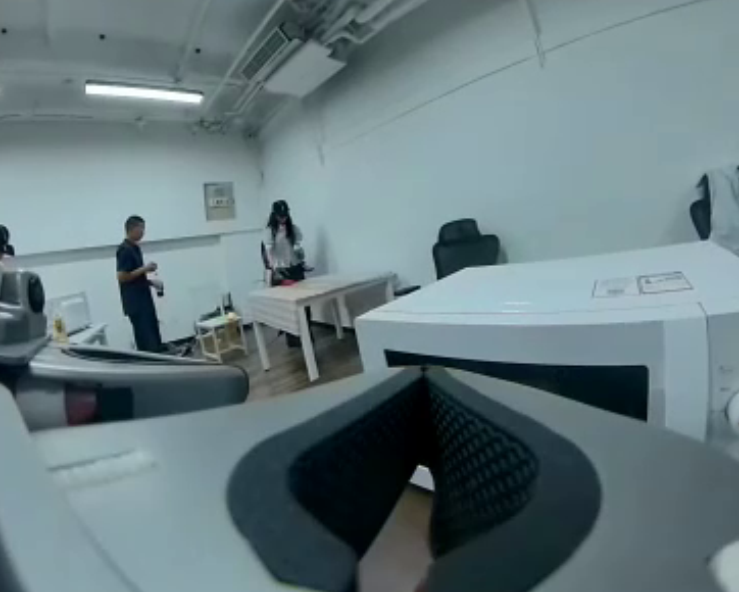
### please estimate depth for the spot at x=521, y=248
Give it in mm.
about 1867mm

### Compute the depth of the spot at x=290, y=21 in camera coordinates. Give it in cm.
about 211.1cm

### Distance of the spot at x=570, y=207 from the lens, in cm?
about 154.6cm

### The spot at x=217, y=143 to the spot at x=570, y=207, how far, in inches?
about 186.1in

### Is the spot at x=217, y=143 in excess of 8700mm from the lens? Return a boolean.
false

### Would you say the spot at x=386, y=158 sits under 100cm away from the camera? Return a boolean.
false

